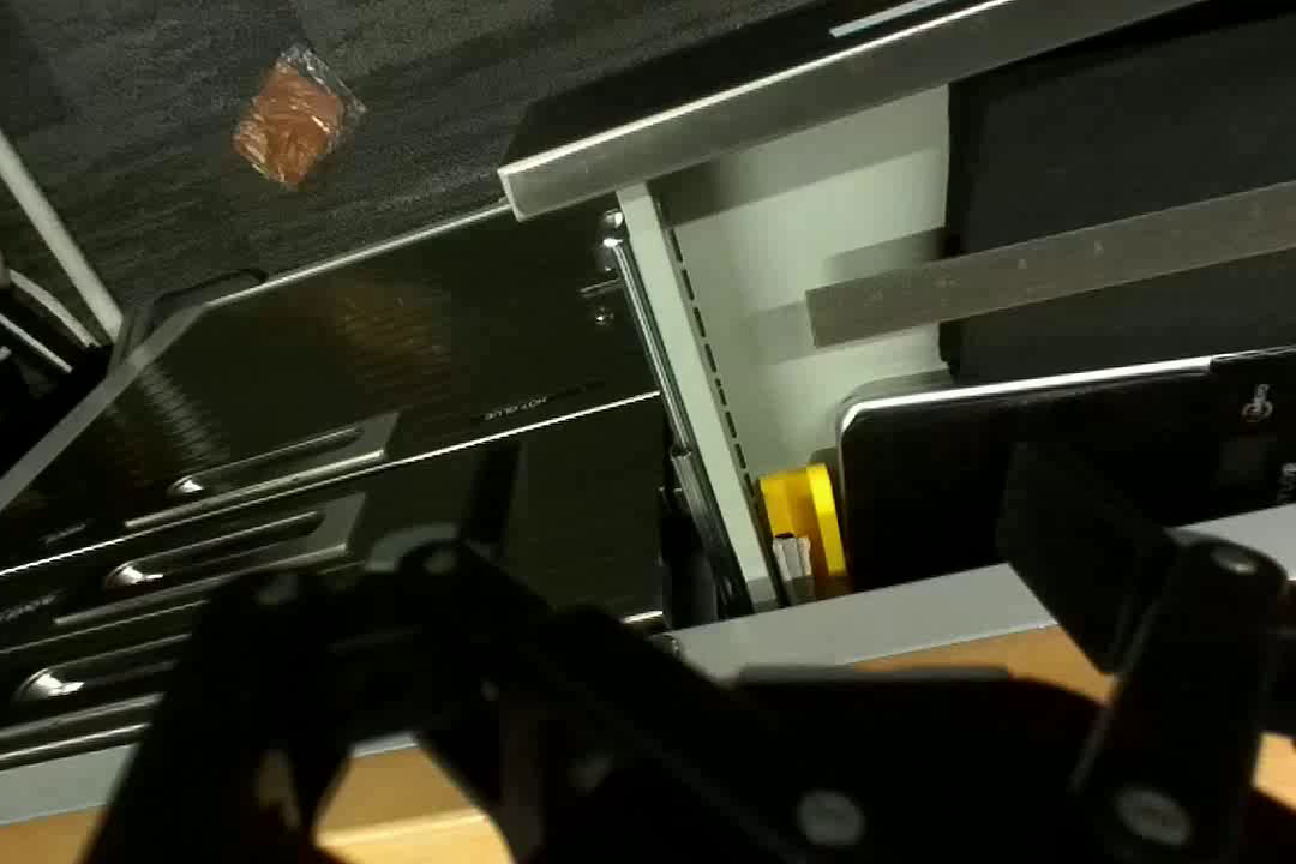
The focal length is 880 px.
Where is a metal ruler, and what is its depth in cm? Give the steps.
Pixel: (1096, 259)
Edge pixels: (1087, 227), (1100, 288)
Span in pixels = √((1100 - 1087)² + (288 - 227)²) = 62 px
Physical span ≈ 2.4 cm
Depth = focal length × physical span / span in pixels = 880 × 2.4 / 62 = 34.1 cm
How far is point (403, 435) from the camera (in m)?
0.589
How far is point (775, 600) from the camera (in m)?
0.378
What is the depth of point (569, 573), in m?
0.417
